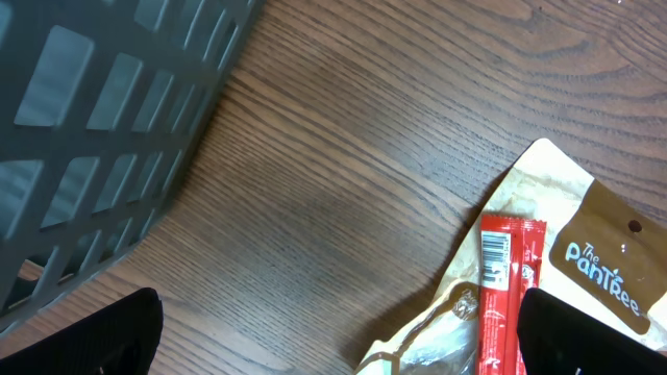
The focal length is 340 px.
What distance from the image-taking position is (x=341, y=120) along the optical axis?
8.72 inches

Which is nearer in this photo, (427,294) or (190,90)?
(190,90)

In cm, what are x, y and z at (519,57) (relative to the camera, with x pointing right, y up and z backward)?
(11.5, 8.2, -21.0)

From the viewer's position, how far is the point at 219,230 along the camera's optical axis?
23.5cm

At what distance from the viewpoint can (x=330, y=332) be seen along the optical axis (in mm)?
236

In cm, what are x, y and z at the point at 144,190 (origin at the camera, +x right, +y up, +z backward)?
(-10.2, -0.1, -18.1)

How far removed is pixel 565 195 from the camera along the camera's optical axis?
0.207 metres

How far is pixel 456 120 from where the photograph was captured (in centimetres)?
21.6

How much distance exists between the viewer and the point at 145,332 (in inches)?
3.39

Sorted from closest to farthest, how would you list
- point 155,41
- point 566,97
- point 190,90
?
point 155,41 < point 190,90 < point 566,97

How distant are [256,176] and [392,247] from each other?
0.103m

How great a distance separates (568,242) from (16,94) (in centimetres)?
25.0

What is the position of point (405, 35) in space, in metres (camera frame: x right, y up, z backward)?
(0.045, 0.097, -0.214)

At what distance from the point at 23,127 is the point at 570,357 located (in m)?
0.142

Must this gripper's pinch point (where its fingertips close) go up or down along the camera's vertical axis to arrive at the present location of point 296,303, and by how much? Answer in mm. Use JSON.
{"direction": "down", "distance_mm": 47}

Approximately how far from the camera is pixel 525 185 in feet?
0.685

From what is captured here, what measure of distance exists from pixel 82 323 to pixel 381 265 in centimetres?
18.0

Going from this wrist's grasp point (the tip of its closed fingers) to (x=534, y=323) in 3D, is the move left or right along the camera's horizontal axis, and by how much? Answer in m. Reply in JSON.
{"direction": "right", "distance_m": 0.050}

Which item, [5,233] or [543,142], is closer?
[5,233]

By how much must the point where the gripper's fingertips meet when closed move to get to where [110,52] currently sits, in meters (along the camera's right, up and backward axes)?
(-0.069, 0.076, -0.010)

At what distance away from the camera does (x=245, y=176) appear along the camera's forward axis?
9.05 inches

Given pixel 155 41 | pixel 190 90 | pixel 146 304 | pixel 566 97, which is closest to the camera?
pixel 146 304

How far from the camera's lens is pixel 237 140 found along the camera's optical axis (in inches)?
8.97

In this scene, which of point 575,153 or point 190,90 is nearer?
point 190,90

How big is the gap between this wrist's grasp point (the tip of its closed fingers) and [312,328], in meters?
0.156

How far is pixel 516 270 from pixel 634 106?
0.420ft

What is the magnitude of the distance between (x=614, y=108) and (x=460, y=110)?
0.310 ft
